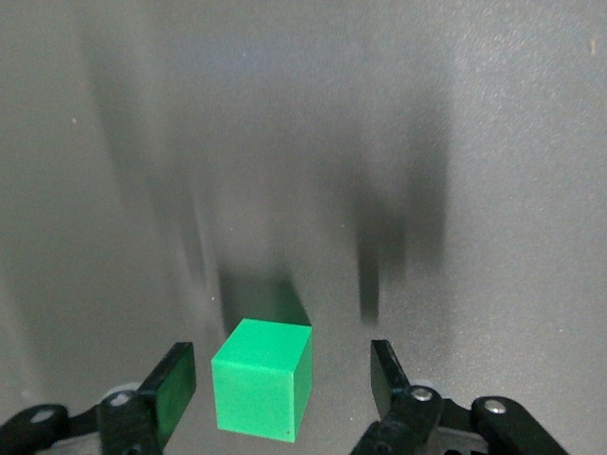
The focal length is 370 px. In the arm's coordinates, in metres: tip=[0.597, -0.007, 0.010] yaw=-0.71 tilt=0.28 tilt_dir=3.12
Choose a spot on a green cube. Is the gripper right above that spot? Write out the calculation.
Green cube: pixel (262, 367)
Spot straight below the gripper: (283, 370)
Error right in the image ≈ -0.002 m
Error up in the image ≈ 0.015 m
Image right, in the arm's axes = (cos(yaw), sin(yaw)) = (cos(-0.71), sin(-0.71)) = (0.758, -0.652)
Image up, in the arm's axes = (-sin(yaw), cos(yaw)) = (0.652, 0.758)
Move = error right * image right + error up * image up = -0.002 * (0.758, -0.652) + 0.015 * (0.652, 0.758) = (0.008, 0.013) m
New position = tip + move = (0.597, -0.007) + (0.008, 0.013) = (0.605, 0.006) m
Distance to move = sqrt(0.008^2 + 0.013^2) = 0.015 m
Lined up (within 0.02 m)? 0.015 < 0.02, so yes
